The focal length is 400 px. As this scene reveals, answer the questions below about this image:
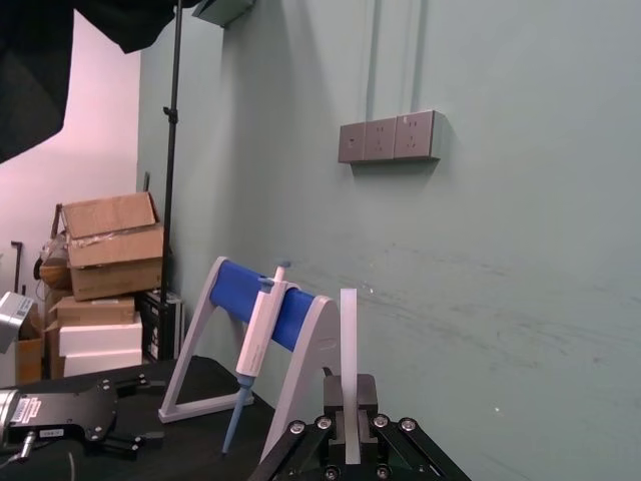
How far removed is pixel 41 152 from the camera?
2224 millimetres

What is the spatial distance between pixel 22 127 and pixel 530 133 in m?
1.262

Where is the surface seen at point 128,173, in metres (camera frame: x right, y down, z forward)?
(-1.255, -0.469, 2.515)

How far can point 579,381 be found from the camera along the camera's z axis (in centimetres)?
57.4

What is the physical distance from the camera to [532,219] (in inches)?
24.77

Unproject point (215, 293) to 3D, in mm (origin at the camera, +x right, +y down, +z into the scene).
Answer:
(-176, 75, 640)

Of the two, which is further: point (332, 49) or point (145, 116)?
point (145, 116)

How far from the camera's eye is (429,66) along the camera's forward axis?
786 millimetres

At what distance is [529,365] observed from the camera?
24.79 inches

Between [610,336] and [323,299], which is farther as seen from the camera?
[610,336]

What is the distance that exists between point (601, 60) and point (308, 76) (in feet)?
2.364

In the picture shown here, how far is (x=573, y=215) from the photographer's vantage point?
0.585 metres

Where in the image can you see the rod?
(350, 342)

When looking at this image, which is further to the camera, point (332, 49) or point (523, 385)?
point (332, 49)

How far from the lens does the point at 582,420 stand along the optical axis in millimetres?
570

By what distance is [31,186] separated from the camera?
221.5cm

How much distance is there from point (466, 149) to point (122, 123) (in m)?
2.382

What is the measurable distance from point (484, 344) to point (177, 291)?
5.007ft
